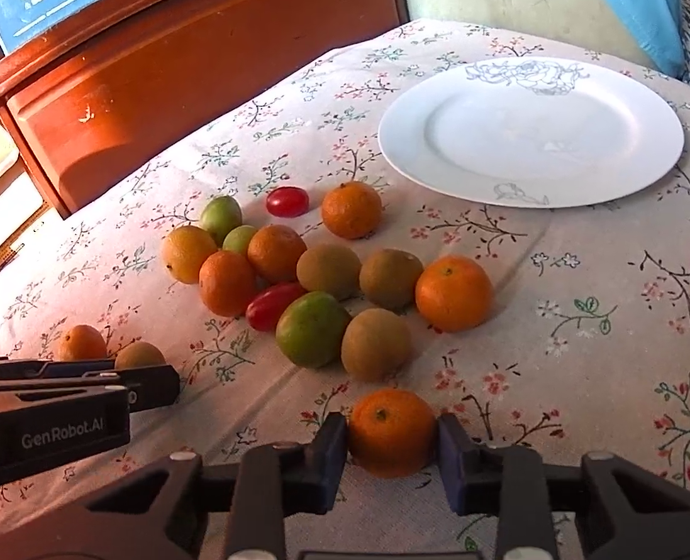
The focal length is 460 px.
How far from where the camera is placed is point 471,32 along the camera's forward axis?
42.8 cm

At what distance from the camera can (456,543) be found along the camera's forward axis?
0.437 ft

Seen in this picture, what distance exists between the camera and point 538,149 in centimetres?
26.6

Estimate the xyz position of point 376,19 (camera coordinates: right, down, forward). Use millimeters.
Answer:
(31, -312, 498)

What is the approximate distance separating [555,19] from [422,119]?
20.2 centimetres

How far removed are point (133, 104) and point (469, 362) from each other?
39.2 centimetres

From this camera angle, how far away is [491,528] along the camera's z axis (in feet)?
0.438

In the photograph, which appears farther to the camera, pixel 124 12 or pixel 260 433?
pixel 124 12

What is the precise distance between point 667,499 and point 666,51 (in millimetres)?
406

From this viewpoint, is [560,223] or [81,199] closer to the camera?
[560,223]

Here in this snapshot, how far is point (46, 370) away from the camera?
0.577ft

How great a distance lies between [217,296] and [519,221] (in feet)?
0.518

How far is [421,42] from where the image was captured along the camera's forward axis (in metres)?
0.448

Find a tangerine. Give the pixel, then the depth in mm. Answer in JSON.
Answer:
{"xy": [391, 423], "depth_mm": 128}

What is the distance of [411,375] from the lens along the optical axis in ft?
0.604

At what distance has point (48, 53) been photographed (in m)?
0.312

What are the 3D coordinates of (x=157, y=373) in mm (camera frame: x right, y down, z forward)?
(-83, 39, 191)

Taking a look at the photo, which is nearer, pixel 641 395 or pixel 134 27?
pixel 641 395
